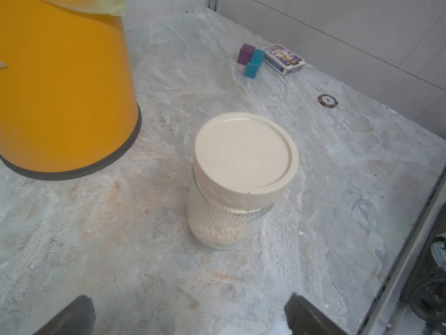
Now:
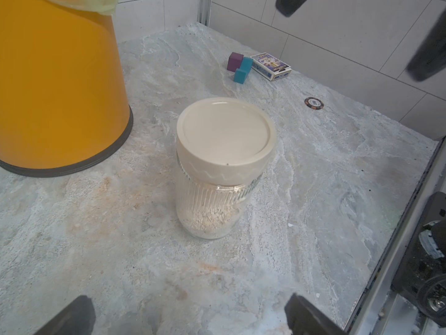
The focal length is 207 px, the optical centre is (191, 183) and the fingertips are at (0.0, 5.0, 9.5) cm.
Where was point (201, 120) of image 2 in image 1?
[219, 140]
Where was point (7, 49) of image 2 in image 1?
[17, 57]
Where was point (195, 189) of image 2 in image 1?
[210, 207]
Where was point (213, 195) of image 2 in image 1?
[229, 215]
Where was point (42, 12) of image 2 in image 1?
[53, 18]
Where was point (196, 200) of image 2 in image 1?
[211, 216]
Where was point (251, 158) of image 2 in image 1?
[272, 185]
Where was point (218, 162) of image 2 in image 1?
[238, 190]
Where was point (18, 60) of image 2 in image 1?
[29, 69]
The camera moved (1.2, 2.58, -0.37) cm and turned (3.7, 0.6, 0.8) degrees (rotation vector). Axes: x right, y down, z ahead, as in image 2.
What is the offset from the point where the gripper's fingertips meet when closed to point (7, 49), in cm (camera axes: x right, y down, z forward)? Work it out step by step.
In image 1: (17, 57)
Lens distortion: small
With the camera's turn undone = (17, 57) rotated by (-3.7, -0.6, -0.8) degrees = (18, 76)
Disparity in y = 76 − 49 = 27 px
Pixels from centre = 76 − 183 = -107 px
Depth = (focal length × move down − pixels from centre × move ahead) ÷ disparity = (207 × 2.58 − (-107) × (-0.37)) ÷ 27 = (534.06 − 39.59) ÷ 27 = 494.47 ÷ 27 = 18.3 cm
Right of the camera ≈ -16.3 cm
Down from the camera ≈ -11.2 cm
From the fingertips = (right, down, depth) − fingertips = (-16.3, -11.2, 18.3) − (0.0, 5.0, 9.5) = (-16.3, -16.2, 8.8) cm
Between the fingers? no
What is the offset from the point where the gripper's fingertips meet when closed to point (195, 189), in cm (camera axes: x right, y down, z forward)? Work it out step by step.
In image 1: (210, 207)
Lens distortion: small
With the camera's turn undone = (210, 207) rotated by (-3.7, -0.6, -0.8) degrees = (208, 220)
Disparity in y = 220 − 189 = 31 px
Pixels from centre = 220 − 183 = 37 px
Depth = (focal length × move down − pixels from centre × move ahead) ÷ disparity = (207 × 2.58 − 37 × (-0.37)) ÷ 31 = (534.06 − (-13.69)) ÷ 31 = 547.75 ÷ 31 = 17.7 cm
Right of the camera = (x − centre x) × depth ÷ focal length = (195 − 191) × 17.7 ÷ 207 = 0.3 cm
Down from the camera = (y − centre y) × depth ÷ focal length = (189 − 183) × 17.7 ÷ 207 = 0.5 cm
From the fingertips = (right, down, depth) − fingertips = (0.3, 0.5, 17.7) − (0.0, 5.0, 9.5) = (0.3, -4.5, 8.2) cm
Between the fingers? no
